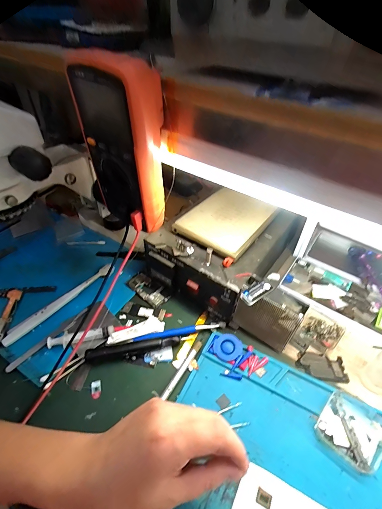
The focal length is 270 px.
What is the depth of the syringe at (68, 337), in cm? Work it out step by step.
Edges: (46, 344), (113, 330)
Real span ≈ 9.4 cm
Span in the image = √((113 − 46)² + (344 − 330)²) = 68 px
Depth = focal length × real span / span in the image = 270 × 9.4 / 68 = 37.3 cm
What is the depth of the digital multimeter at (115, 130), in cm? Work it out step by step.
Edges: (118, 53), (122, 221)
Real span ≈ 18.1 cm
Span in the image = √((122 − 118)² + (221 − 53)²) = 168 px
Depth = focal length × real span / span in the image = 270 × 18.1 / 168 = 29.1 cm
